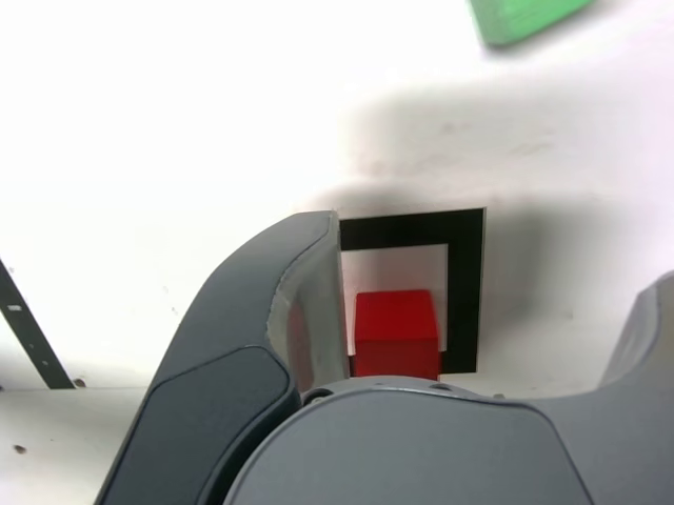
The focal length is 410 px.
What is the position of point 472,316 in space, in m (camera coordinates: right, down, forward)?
(0.077, 0.035, 0.228)

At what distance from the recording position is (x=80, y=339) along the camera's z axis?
0.259 m

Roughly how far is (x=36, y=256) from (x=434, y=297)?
22.5 centimetres

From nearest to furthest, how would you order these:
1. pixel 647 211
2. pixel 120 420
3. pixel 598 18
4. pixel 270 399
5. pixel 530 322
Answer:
pixel 270 399 → pixel 598 18 → pixel 647 211 → pixel 530 322 → pixel 120 420

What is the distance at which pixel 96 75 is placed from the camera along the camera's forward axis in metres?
0.184

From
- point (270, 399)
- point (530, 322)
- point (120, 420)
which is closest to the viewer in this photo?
point (270, 399)

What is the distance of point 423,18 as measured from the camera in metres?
0.163

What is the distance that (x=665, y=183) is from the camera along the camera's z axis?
186 millimetres

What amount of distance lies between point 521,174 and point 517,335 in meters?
0.095

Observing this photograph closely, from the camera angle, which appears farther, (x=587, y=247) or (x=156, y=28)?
(x=587, y=247)

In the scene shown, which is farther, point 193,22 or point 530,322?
point 530,322

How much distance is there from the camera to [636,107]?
0.172 m

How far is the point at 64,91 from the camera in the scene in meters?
0.188

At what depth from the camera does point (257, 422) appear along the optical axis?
0.063 m

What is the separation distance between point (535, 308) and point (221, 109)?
0.190 meters

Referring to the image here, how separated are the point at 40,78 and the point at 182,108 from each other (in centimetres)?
6.6

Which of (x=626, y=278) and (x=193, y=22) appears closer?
(x=193, y=22)

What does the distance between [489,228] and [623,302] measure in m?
0.087

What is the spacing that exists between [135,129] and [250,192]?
0.061 meters

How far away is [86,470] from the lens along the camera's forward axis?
0.324m

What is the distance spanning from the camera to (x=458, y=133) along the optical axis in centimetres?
18.3

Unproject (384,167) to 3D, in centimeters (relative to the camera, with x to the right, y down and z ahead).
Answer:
(2.4, -4.0, 19.3)

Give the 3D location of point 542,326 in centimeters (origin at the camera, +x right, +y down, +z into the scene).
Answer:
(11.6, 4.1, 22.7)
